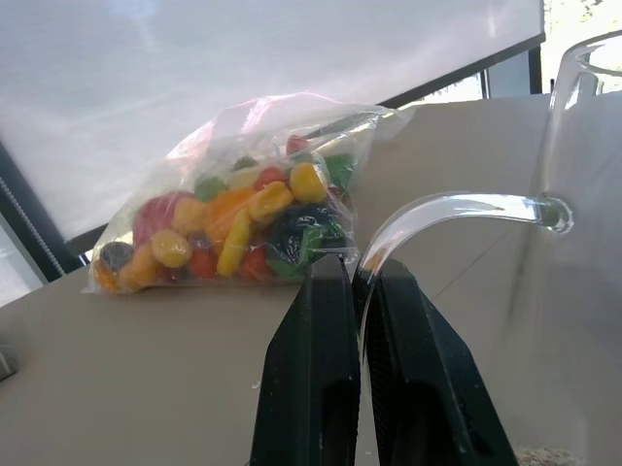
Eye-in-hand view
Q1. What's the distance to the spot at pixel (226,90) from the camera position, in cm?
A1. The camera is 73.6 centimeters from the spot at pixel (226,90).

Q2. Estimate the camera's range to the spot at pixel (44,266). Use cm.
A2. I'd say 60.8 centimeters.

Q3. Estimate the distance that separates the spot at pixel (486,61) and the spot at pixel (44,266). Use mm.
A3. I'd say 1234 millimeters.

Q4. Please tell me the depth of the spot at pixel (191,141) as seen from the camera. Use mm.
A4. The camera is 430 millimeters from the spot at pixel (191,141).

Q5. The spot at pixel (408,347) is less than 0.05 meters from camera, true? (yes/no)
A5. No.

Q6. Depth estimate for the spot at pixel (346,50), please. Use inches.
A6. I'd estimate 34.4 inches.

